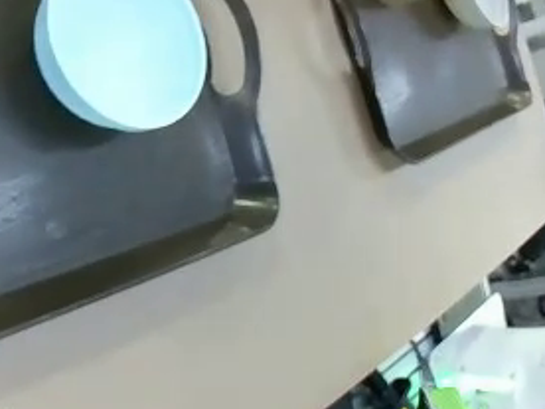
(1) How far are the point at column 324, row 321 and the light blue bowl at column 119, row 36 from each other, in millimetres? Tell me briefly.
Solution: roughly 294 mm
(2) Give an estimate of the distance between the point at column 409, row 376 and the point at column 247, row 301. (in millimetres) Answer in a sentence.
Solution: They're about 473 mm apart.
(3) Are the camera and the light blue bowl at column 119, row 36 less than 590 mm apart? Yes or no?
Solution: Yes.
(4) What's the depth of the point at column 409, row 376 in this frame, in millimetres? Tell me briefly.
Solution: Roughly 917 mm.
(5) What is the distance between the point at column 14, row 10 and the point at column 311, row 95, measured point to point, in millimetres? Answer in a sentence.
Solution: They're about 279 mm apart.
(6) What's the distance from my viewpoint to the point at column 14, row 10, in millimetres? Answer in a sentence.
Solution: The camera is 402 mm from the point at column 14, row 10.
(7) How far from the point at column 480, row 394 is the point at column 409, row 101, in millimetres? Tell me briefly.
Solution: Somewhere around 462 mm.
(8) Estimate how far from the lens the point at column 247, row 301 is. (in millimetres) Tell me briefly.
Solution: 518 mm or so.
